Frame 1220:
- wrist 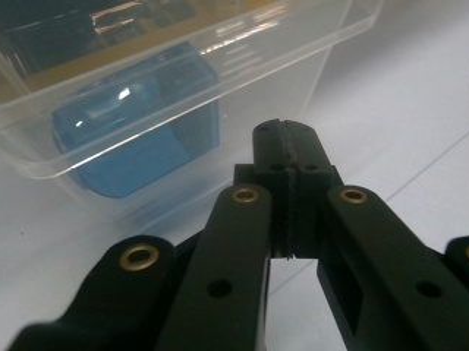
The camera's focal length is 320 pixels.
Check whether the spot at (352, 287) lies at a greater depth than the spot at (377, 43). No
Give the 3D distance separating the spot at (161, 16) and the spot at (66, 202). 12.2cm
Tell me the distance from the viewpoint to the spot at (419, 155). 18.8cm
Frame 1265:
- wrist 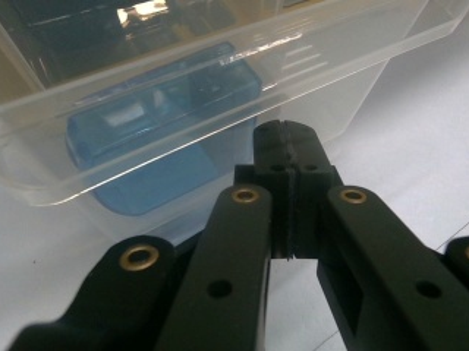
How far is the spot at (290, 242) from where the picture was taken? 9.3cm
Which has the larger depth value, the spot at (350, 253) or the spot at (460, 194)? The spot at (460, 194)
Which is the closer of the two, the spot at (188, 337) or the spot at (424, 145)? The spot at (188, 337)
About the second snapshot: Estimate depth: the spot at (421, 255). 5.9cm
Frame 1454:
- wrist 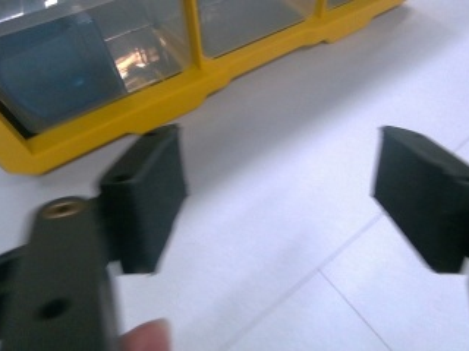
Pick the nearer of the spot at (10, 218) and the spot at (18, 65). The spot at (18, 65)
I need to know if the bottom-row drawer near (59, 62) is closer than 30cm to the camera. Yes
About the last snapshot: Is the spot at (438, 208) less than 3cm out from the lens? No
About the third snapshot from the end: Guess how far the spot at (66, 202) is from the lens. 16.6cm
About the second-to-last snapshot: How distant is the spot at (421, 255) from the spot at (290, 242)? 3.9cm
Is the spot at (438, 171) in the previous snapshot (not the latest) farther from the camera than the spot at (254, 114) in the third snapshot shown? No
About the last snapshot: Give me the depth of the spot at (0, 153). 17.9cm
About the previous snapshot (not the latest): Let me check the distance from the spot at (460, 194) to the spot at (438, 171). 1.6cm
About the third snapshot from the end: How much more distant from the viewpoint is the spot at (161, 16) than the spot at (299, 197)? 10.7cm
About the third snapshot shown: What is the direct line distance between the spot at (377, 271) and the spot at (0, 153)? 21.4cm
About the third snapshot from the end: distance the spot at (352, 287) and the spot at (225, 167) 11.7cm
